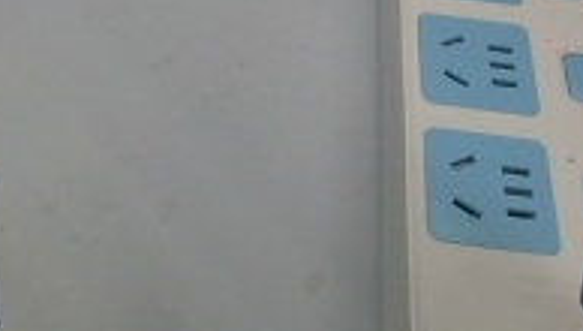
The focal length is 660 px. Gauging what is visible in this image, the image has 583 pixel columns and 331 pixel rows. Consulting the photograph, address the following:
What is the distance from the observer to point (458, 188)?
0.582ft

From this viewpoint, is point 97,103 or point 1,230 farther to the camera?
point 97,103

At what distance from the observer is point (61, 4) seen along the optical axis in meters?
0.227

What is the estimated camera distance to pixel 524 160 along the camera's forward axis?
184 mm

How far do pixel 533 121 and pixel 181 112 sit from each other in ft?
0.347

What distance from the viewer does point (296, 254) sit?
7.57 inches

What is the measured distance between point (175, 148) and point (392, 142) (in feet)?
0.218

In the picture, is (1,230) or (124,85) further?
(124,85)

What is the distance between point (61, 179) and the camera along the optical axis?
0.632 ft

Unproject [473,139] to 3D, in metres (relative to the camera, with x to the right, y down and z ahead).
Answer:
(0.050, -0.007, 0.186)

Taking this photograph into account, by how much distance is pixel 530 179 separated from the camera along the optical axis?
0.597 feet

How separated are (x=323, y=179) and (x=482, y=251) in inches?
2.21

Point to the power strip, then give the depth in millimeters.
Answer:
(479, 127), 188 millimeters

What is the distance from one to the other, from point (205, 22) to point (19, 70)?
6.7 centimetres

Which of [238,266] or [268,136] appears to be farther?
[268,136]

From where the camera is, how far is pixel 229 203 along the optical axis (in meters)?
0.197

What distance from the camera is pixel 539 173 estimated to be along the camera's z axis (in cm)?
18.3

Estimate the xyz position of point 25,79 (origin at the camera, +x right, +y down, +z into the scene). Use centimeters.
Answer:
(-8.8, -2.8, 20.8)
